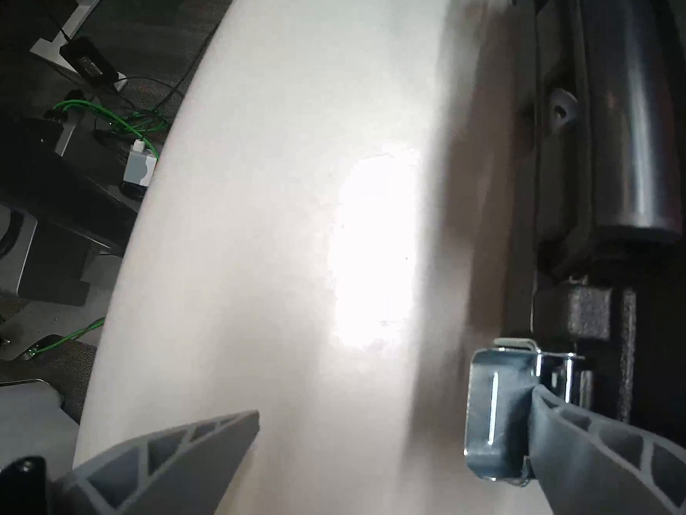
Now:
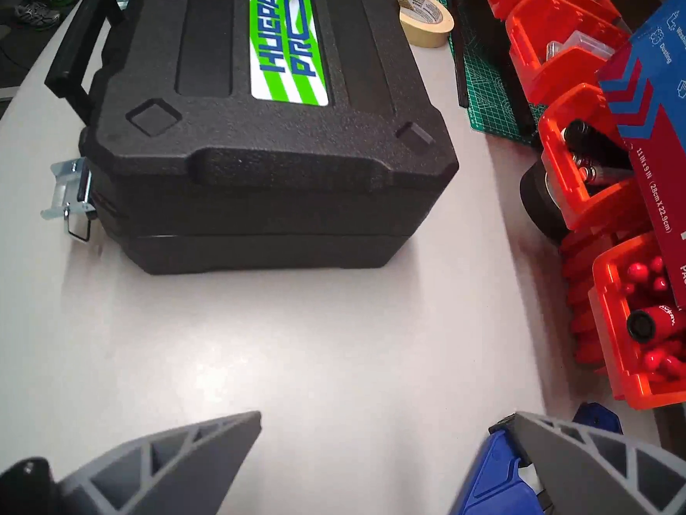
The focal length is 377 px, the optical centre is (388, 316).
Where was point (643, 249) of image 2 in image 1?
out of view
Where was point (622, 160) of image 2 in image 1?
out of view
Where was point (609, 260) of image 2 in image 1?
out of view
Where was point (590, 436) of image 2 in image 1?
on the gripper
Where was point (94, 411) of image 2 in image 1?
out of view
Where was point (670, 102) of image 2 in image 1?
out of view
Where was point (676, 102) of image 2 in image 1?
out of view
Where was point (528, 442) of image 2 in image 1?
on the gripper
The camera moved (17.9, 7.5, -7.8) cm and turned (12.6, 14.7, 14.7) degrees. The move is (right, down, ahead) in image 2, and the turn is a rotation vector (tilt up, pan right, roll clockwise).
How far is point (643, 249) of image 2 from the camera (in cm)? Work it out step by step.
Same point in image 1: out of view, so can't triangulate
Estimated depth: about 22.1 cm
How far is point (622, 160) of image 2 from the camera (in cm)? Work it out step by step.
Same point in image 1: out of view, so can't triangulate
Estimated depth: about 28.2 cm
